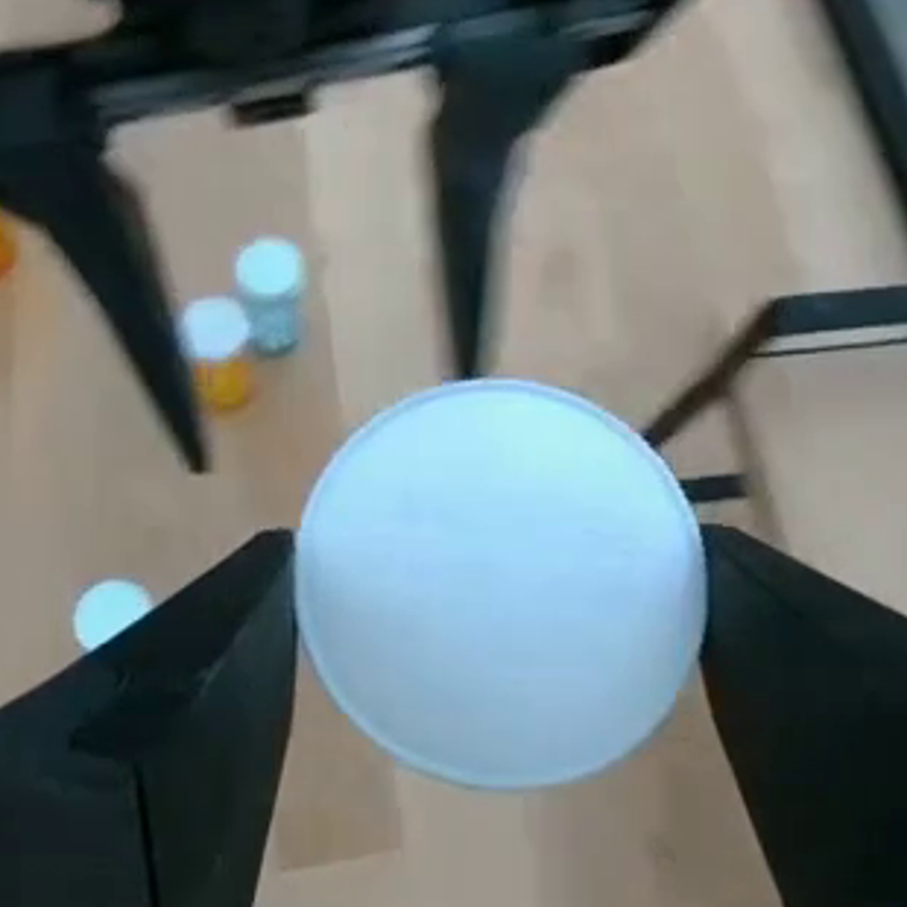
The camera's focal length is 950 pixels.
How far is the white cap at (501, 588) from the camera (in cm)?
10.1
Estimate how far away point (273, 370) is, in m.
0.423
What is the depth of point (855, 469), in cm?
26.8
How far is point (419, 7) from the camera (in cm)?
19.8
